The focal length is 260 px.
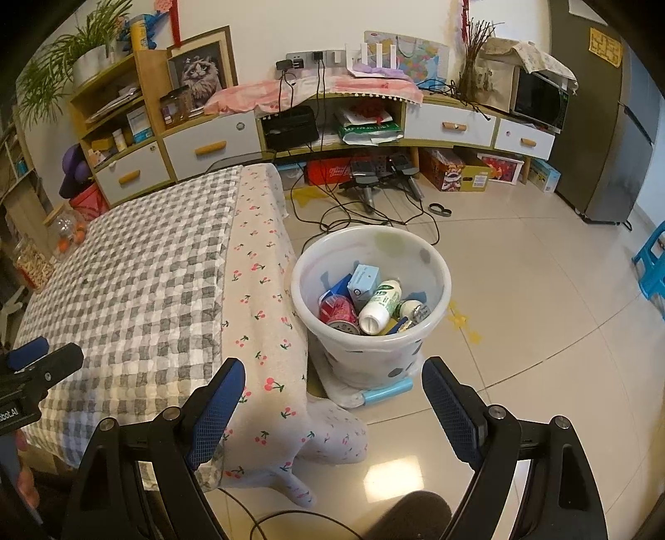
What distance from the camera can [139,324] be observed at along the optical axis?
25.1 cm

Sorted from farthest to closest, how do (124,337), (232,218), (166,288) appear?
(232,218) > (166,288) > (124,337)

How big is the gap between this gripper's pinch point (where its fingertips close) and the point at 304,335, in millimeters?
147

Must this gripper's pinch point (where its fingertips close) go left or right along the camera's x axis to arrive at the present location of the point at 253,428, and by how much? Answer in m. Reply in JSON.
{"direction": "left", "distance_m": 0.068}

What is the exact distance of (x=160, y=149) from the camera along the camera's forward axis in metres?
0.686

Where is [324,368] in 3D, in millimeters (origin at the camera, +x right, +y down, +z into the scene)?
(-16, 126, 411)

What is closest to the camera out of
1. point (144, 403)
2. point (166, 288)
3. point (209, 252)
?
point (144, 403)

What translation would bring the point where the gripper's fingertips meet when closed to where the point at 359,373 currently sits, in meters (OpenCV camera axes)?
(0.032, 0.069, 0.192)

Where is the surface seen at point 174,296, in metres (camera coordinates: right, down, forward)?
(-0.199, 0.005, 0.275)

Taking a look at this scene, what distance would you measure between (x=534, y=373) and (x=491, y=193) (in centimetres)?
89.4

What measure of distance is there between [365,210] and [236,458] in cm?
87.2

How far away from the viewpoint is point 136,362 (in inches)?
8.54

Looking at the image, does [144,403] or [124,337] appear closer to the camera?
[144,403]

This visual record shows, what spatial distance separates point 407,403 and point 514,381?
28.3 centimetres

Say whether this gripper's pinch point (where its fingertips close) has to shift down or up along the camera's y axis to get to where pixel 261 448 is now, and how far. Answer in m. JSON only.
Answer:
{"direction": "down", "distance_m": 0.090}

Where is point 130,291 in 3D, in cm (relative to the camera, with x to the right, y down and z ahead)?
(-29.7, -0.1, 28.8)

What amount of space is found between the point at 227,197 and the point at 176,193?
168 millimetres

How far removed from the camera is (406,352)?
0.931 feet

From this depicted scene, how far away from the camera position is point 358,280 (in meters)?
0.369

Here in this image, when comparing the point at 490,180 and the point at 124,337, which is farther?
the point at 490,180

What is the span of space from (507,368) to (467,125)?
37.84 inches

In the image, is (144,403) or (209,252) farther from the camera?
(209,252)

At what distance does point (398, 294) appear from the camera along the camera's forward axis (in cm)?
36.1

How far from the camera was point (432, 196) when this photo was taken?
957mm

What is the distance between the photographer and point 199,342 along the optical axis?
0.233m

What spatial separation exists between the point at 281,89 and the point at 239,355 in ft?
2.947

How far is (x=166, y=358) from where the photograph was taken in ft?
0.723
